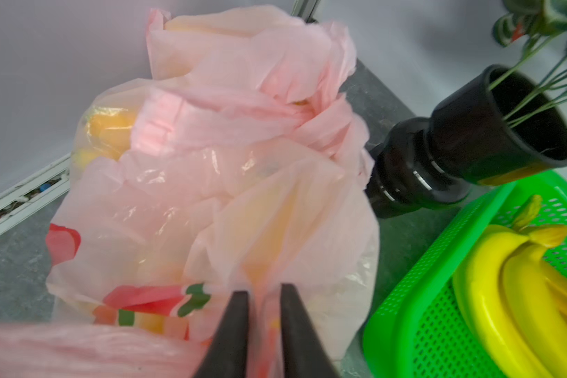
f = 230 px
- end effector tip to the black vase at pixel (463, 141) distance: 22.2 cm
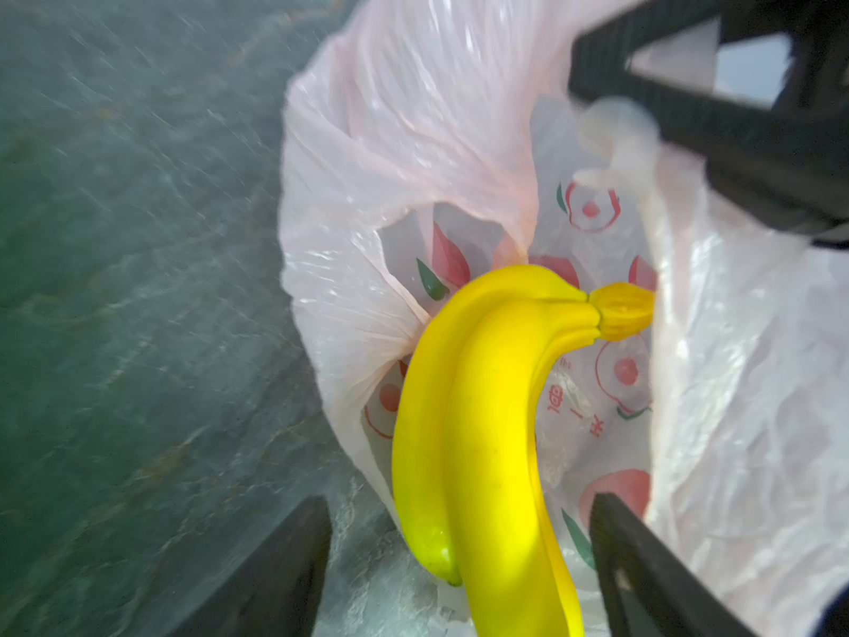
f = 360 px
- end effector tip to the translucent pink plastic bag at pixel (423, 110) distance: 11.5 cm
